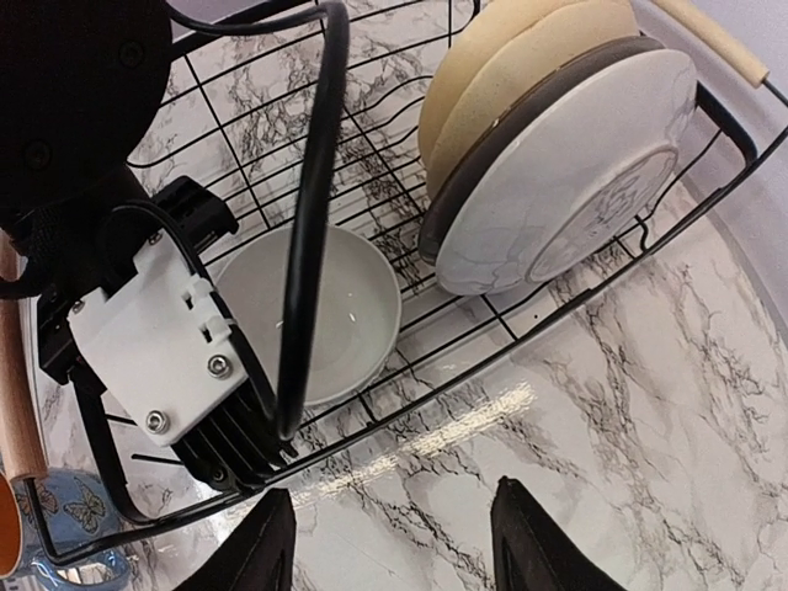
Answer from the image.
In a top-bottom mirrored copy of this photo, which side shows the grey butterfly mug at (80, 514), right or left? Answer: Left
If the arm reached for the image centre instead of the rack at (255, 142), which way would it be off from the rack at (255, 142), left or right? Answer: Right
